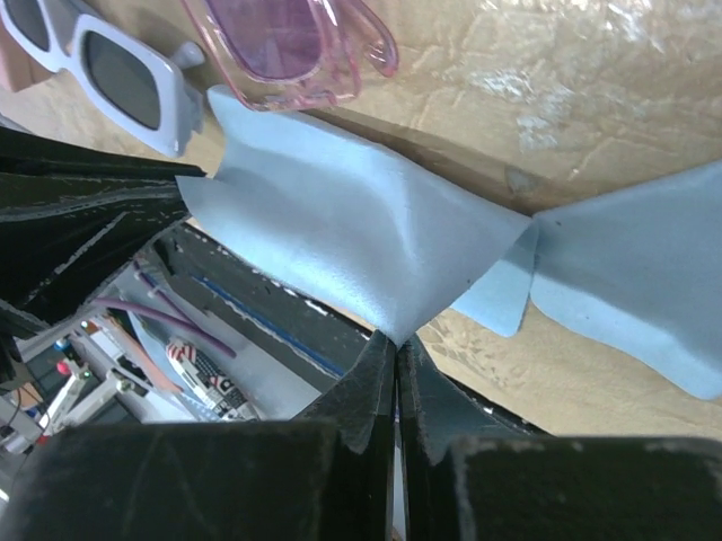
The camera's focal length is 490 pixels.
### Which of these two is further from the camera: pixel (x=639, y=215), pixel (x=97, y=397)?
Looks like pixel (x=97, y=397).

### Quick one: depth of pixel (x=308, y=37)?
5.1 inches, roughly.

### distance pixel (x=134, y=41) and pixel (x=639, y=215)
Estimated: 7.7 inches.

